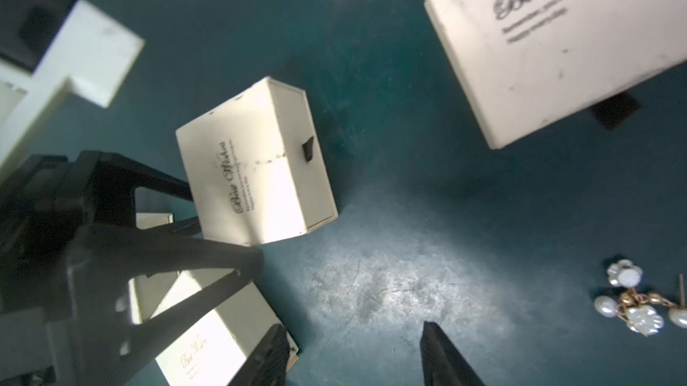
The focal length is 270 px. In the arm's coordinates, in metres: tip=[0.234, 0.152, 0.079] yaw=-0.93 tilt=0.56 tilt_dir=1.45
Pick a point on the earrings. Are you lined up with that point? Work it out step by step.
Earrings: pixel (643, 305)
Spot straight below the gripper: (393, 271)
Gap right in the image ≈ 0.109 m
Gap up in the image ≈ 0.004 m
Image right, in the arm's axes = (cos(yaw), sin(yaw)) = (cos(-0.93), sin(-0.93)) = (0.598, -0.802)
Image up, in the arm's axes = (-sin(yaw), cos(yaw)) = (0.802, 0.598)
Move = gap right × image right + gap up × image up = 0.109 × (0.598, -0.802) + 0.004 × (0.802, 0.598) = (0.068, -0.085) m
New position = tip + move = (0.234, 0.152) + (0.068, -0.085) = (0.302, 0.067) m
Distance to move = √(0.068² + (-0.085)²) = 0.109 m
Lined up (within 0.02 m)? 0.109 ≥ 0.02, so no
